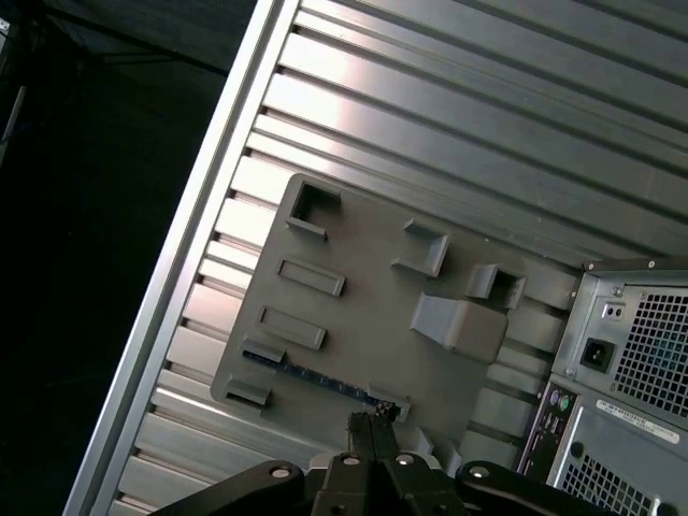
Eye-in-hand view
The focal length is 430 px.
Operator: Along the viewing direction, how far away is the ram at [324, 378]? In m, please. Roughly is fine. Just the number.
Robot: 0.35
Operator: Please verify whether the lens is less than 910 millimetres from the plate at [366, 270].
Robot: Yes.
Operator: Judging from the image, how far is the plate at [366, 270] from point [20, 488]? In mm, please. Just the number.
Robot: 1340
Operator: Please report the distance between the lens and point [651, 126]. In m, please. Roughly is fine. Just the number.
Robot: 0.38
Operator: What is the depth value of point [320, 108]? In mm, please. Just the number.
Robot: 378
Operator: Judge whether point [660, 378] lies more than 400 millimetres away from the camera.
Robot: No.
